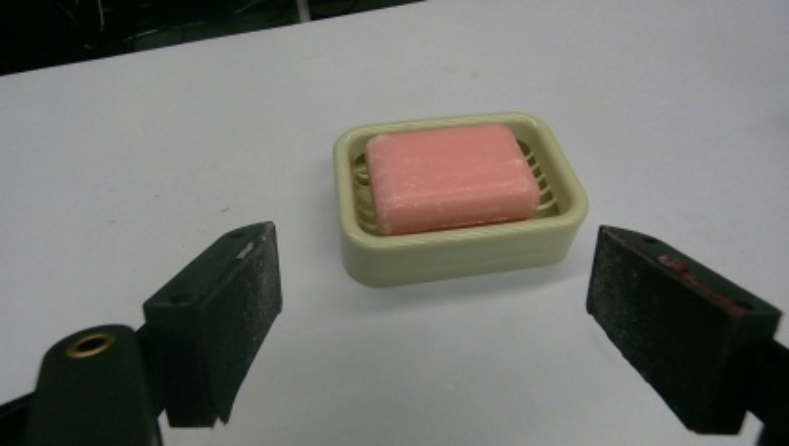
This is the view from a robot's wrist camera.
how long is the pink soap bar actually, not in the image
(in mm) approx. 74 millimetres
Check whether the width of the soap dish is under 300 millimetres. yes
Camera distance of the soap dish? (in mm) approx. 185 millimetres
